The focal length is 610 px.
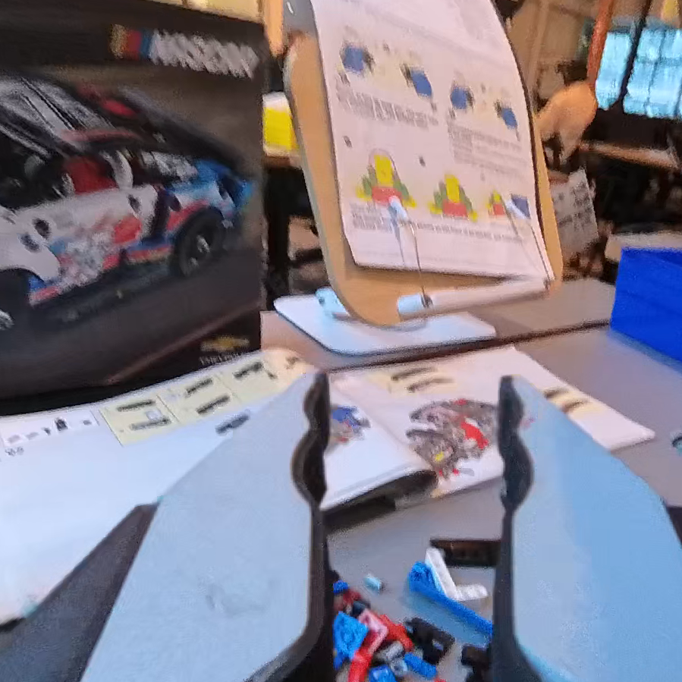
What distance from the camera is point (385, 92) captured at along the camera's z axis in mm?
583

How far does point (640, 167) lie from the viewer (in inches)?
151.75

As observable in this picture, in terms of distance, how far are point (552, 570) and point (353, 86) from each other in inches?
21.36

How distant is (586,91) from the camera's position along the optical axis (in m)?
5.130

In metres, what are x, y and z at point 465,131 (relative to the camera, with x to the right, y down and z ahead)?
(0.133, -0.205, 0.642)

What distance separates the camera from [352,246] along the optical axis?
52.8 centimetres

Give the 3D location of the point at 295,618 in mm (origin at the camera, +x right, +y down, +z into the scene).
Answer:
(-5, 34, 72)

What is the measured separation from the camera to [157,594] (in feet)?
0.255

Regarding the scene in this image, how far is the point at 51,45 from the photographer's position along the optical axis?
0.427 m

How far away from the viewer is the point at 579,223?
3.557m

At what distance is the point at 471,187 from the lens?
2.084 ft

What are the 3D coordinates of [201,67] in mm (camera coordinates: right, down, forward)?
(-89, -183, 473)

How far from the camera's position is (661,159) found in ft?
12.076
